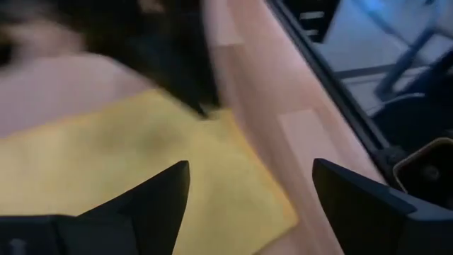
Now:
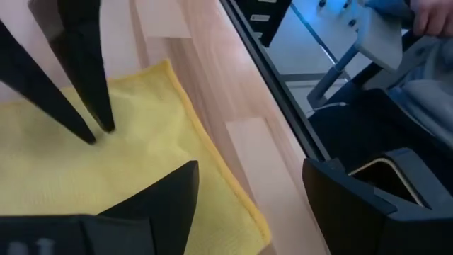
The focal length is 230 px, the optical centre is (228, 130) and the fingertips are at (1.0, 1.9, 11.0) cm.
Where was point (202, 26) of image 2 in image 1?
[252, 31]
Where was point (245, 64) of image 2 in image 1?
[296, 63]
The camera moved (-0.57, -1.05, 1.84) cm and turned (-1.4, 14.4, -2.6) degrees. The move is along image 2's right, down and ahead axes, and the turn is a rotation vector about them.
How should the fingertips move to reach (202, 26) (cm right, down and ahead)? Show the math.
Match in image 1: (252, 31)
Lens distortion: small
With the camera's turn undone = (252, 31) rotated by (1.4, -14.4, 2.6) degrees = (199, 24)
Shift in x = 199 - 202 = -3 px, too small to triangulate
Depth by eye ≈ 24.9 cm
Right of the camera = (x - centre x) * depth / focal length = (202 - 228) * 24.9 / 230 = -2.8 cm
Down from the camera = (y - centre y) * depth / focal length = (26 - 130) * 24.9 / 230 = -11.3 cm
Offset = (right, down, depth) - fingertips = (-2.8, -11.3, 24.9) - (1.0, 1.9, 11.0) = (-3.8, -13.2, 13.9) cm
Between the fingers? no
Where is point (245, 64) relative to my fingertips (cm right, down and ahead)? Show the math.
Match in image 1: (296, 63)
Lens distortion: small
With the camera's turn undone = (296, 63) rotated by (1.4, -14.4, 2.6) degrees = (240, 62)
Shift in x = 240 - 245 = -5 px, too small to triangulate
Depth by eye ≈ 23.1 cm
Right of the camera = (x - centre x) * depth / focal length = (245 - 228) * 23.1 / 230 = 1.7 cm
Down from the camera = (y - centre y) * depth / focal length = (64 - 130) * 23.1 / 230 = -6.6 cm
Offset = (right, down, depth) - fingertips = (1.7, -6.6, 23.1) - (1.0, 1.9, 11.0) = (0.7, -8.5, 12.1) cm
Between the fingers? no
